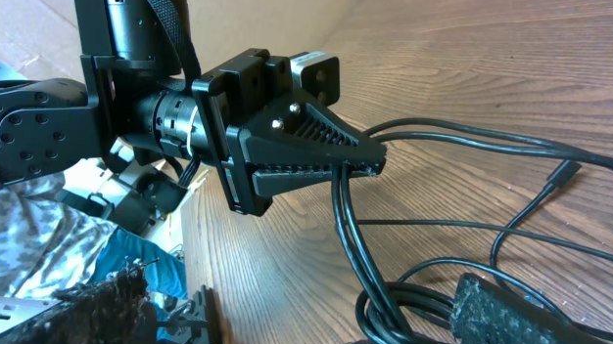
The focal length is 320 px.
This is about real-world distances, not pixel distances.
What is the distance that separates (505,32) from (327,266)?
0.382 meters

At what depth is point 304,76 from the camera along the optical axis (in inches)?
9.31

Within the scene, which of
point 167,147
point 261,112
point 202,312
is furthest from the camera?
point 202,312

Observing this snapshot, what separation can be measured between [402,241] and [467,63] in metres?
0.270

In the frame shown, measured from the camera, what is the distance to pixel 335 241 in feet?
1.307

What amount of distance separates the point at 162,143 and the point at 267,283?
282 mm

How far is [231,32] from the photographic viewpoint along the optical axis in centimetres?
78.3

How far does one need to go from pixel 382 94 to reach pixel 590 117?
28.7 cm

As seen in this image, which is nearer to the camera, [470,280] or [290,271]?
[470,280]

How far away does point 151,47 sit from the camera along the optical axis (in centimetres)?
20.4

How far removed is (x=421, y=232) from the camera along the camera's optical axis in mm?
327

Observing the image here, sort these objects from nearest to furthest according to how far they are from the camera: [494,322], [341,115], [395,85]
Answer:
[494,322], [395,85], [341,115]

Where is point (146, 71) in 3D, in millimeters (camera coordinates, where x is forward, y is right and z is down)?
(215, -110, -69)

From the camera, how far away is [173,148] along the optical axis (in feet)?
0.709

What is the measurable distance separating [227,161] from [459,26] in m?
0.470

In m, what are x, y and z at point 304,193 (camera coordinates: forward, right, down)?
(0.507, -0.004, 0.035)

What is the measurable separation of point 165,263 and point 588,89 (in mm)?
1332

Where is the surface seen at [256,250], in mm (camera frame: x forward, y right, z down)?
(502, -80, 125)

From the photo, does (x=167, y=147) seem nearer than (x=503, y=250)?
Yes

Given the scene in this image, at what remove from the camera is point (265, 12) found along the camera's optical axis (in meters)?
0.796

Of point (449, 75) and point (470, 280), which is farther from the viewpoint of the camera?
point (449, 75)

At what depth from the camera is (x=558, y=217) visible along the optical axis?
0.828 ft

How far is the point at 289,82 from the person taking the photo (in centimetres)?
21.2
